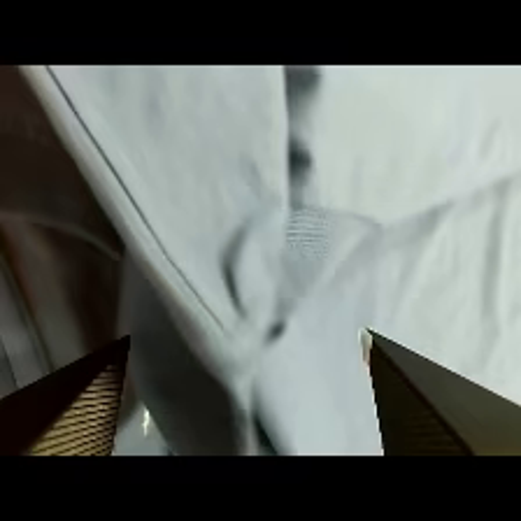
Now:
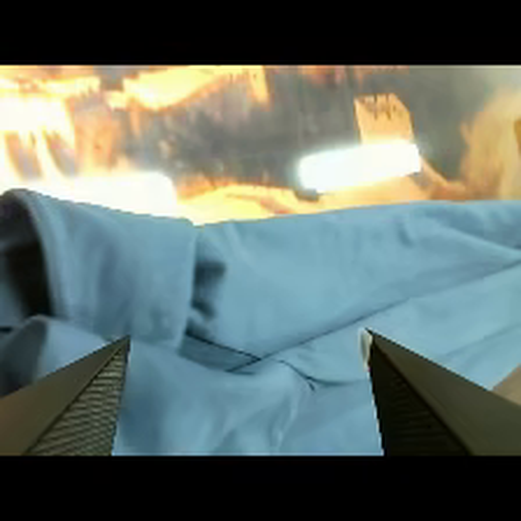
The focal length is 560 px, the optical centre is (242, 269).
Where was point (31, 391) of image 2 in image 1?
on the gripper
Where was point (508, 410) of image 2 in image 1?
on the gripper
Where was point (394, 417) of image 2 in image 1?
on the gripper
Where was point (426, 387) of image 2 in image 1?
on the gripper
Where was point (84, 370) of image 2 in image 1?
on the gripper
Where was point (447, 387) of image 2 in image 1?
on the gripper
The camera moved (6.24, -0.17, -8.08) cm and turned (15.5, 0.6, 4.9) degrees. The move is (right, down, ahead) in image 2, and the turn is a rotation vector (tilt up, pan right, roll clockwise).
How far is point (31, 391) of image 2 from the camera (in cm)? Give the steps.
Match in image 1: it moves with the camera, so can't triangulate
Estimated depth ≈ 9.0 cm
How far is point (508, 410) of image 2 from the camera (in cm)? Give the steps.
Match in image 1: it moves with the camera, so can't triangulate
Estimated depth ≈ 8.4 cm
